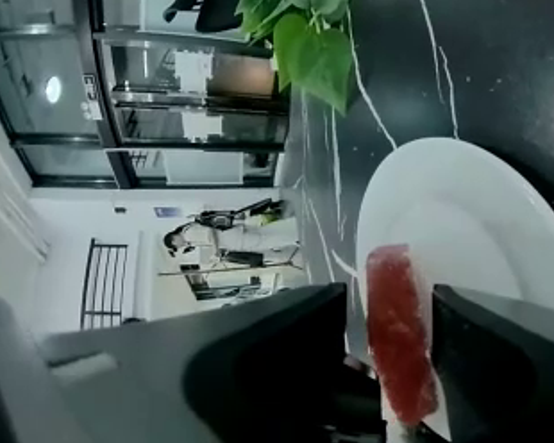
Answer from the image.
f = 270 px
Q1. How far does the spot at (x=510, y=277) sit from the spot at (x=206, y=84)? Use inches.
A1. Approximately 153.2 inches

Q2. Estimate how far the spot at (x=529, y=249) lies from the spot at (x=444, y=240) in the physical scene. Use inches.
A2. Approximately 1.7 inches

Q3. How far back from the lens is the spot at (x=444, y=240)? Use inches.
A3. Approximately 4.2 inches

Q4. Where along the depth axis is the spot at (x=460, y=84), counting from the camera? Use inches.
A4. Approximately 3.5 inches

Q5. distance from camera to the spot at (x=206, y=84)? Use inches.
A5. Approximately 133.5 inches

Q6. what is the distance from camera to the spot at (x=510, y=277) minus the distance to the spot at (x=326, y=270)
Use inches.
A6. Approximately -9.7 inches

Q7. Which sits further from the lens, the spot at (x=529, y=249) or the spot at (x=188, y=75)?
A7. The spot at (x=188, y=75)

